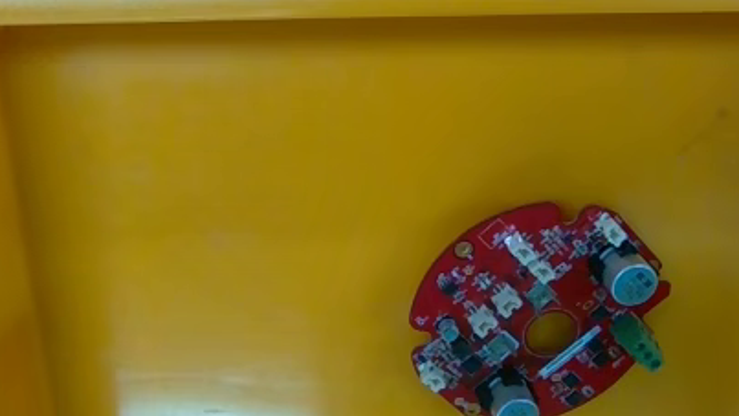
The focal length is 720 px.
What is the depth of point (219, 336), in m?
0.270
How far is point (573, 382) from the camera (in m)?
0.268
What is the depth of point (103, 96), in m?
0.245
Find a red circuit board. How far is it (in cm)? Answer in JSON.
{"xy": [490, 297], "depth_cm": 24.9}
